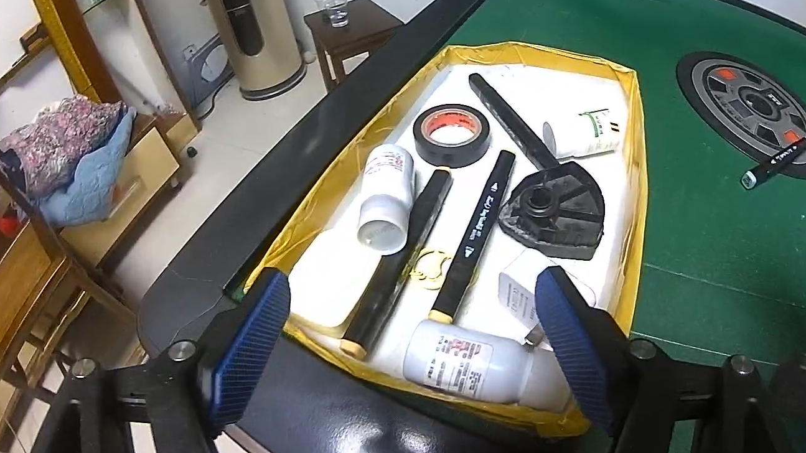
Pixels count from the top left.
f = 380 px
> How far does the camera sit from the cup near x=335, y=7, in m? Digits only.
1.105
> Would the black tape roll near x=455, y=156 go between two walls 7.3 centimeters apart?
Yes
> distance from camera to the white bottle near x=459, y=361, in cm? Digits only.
14.6
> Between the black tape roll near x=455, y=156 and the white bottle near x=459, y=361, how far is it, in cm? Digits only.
14.8
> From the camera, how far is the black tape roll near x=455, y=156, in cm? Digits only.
26.3
